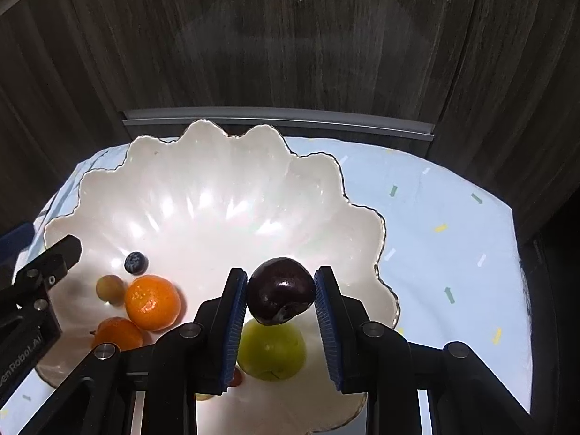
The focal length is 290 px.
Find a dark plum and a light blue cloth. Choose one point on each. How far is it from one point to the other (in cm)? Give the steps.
Dark plum: pixel (280, 289), depth: about 10.8 cm
Light blue cloth: pixel (440, 233), depth: about 24.8 cm
Gap in the image plane: about 15.4 cm
Depth gap = 24.8 - 10.8 = 14.0 cm
Distance = sqrt(gap in the image plane^2 + depth gap^2) = sqrt(15.4^2 + 14.0^2) = 20.8 cm
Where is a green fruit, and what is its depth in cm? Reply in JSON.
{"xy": [272, 350], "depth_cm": 16.1}
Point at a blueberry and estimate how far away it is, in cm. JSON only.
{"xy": [135, 263], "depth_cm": 23.2}
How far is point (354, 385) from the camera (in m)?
0.064
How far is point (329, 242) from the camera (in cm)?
22.0
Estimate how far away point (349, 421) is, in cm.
11.9
